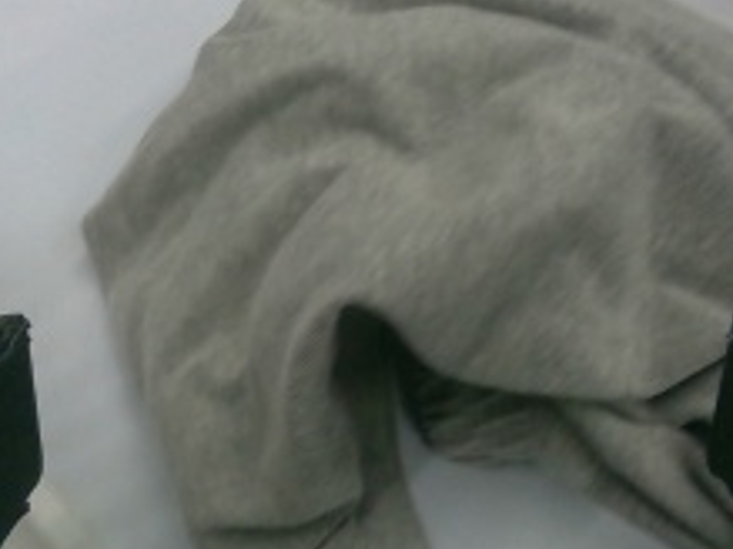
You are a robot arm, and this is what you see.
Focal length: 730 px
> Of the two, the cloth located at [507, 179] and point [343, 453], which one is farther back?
point [343, 453]
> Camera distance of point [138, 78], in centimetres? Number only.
29.6
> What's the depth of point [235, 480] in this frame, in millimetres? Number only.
174
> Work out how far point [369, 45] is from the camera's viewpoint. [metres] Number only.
0.185
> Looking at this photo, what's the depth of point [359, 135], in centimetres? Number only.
18.0
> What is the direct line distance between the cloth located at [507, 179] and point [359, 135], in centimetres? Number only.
4.9
